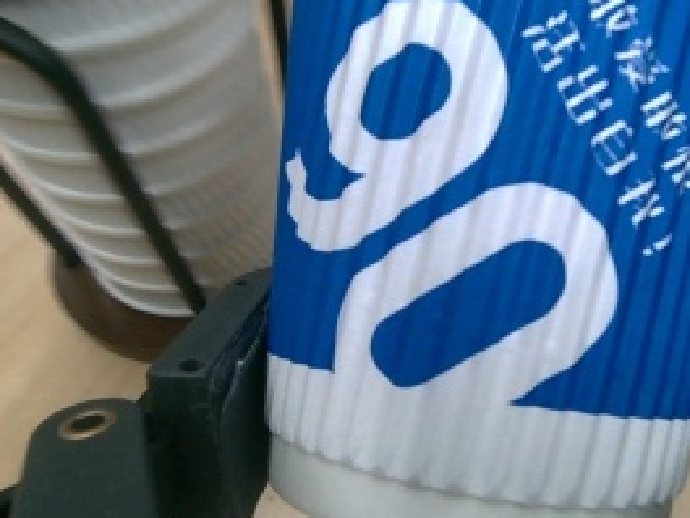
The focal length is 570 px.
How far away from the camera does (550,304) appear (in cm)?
5.7

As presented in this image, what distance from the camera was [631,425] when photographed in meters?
0.059

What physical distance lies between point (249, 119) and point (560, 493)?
0.139 m

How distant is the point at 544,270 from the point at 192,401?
4.4cm

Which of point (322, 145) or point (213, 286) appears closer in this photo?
point (322, 145)

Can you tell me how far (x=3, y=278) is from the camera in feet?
0.798

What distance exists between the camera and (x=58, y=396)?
210 millimetres

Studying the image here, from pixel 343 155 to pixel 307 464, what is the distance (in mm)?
37

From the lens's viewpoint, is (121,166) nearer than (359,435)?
No

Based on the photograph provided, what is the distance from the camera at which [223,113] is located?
0.520 feet

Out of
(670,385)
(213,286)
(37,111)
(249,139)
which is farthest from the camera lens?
(213,286)

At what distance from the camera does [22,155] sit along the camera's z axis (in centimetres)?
16.1

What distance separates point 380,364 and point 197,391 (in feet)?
0.074

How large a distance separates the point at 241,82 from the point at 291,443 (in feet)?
0.383

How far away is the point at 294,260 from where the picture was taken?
0.071 m

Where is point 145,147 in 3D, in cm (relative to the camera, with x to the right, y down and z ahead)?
(-4.9, -2.8, 15.0)

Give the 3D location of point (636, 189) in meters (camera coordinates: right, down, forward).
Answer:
(0.030, -0.007, 0.056)

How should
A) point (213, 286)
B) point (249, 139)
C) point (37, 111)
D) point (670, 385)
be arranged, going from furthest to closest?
point (213, 286) > point (249, 139) > point (37, 111) > point (670, 385)

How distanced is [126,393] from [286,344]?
0.510 feet

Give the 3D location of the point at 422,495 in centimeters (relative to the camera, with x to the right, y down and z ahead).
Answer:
(0.9, 2.6, 6.2)

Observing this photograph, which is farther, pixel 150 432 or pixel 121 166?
pixel 121 166

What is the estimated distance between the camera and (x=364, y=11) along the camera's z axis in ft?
0.200

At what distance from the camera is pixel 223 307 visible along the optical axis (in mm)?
88
